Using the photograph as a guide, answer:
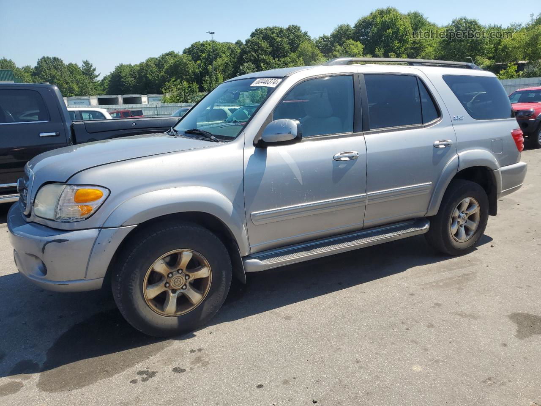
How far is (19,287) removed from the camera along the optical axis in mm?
4008

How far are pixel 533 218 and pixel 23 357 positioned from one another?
6266 mm

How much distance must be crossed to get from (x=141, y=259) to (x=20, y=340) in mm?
1182

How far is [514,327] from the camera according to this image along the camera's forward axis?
320 centimetres

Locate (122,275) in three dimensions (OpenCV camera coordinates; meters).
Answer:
(-0.97, 0.48, 2.83)

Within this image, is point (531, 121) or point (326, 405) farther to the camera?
point (531, 121)

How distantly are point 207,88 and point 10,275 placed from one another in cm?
5629

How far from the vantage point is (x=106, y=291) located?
3.90 m

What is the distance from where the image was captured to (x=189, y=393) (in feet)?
8.22

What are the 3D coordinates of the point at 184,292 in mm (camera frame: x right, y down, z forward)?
(-615, 643, 3094)

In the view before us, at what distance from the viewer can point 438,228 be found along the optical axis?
14.4 feet

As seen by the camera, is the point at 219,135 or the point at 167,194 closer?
the point at 167,194

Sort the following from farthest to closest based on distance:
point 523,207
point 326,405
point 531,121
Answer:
point 531,121, point 523,207, point 326,405

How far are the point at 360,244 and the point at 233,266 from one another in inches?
45.2

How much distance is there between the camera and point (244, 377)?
8.71 ft

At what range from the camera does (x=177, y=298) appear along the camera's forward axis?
3.16 metres

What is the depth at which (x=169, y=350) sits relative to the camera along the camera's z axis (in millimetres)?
2969

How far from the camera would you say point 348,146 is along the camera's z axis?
363cm

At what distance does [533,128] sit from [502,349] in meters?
11.9

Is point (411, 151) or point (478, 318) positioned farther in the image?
point (411, 151)

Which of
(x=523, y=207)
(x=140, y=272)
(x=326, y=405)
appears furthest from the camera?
(x=523, y=207)

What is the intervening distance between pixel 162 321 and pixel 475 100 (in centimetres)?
380

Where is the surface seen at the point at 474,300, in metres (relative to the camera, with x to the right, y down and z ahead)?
(1.72, 0.82, 3.63)
